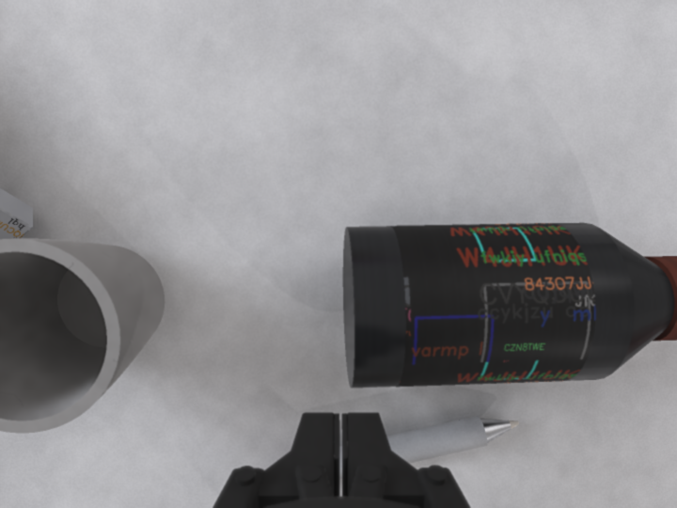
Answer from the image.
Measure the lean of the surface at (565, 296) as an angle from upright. 75 deg
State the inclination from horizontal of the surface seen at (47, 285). 83 deg
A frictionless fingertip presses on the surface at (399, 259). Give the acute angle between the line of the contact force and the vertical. 42 deg
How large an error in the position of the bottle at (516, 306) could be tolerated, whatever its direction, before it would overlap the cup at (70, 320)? 7 cm
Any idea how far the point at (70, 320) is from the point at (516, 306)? 16 cm
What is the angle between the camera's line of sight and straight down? 6 deg
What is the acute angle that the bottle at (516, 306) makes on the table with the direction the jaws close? 1 deg
